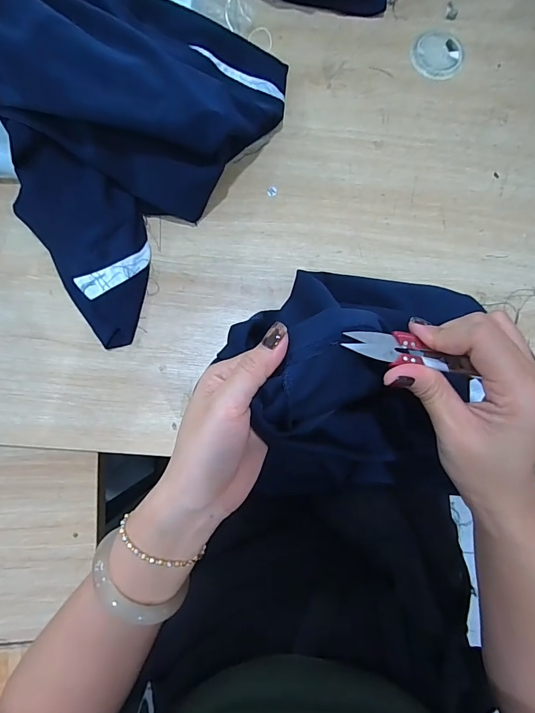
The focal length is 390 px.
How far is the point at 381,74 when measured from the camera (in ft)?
1.530

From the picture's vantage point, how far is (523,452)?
211 mm

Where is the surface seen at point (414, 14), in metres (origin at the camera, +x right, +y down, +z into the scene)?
(0.181, -0.423, 0.477)

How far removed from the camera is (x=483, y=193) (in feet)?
1.471

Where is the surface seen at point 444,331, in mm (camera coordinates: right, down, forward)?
(101, -15, 221)

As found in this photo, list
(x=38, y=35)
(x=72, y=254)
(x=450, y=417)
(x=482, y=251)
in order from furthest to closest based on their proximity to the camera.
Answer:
(x=482, y=251) > (x=72, y=254) > (x=38, y=35) > (x=450, y=417)

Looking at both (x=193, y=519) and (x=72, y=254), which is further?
(x=72, y=254)

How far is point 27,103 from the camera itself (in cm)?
32.4

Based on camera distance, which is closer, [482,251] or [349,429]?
[349,429]

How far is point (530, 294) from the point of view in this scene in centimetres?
43.4

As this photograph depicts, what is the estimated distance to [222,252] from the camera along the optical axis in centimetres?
43.0

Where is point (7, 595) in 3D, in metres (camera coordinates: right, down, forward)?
(-0.276, 0.253, 0.408)

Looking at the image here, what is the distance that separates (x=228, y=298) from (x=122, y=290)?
4.38 inches

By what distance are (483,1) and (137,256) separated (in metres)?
0.534

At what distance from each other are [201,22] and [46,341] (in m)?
0.384

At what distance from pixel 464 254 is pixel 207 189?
0.296m

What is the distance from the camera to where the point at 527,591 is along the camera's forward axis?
25.0 cm

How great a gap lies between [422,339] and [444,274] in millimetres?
246

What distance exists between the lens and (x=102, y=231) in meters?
0.397

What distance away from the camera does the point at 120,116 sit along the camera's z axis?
13.03 inches

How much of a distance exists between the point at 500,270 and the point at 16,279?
21.09 inches

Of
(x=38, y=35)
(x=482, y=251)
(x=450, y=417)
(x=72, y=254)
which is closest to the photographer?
(x=450, y=417)
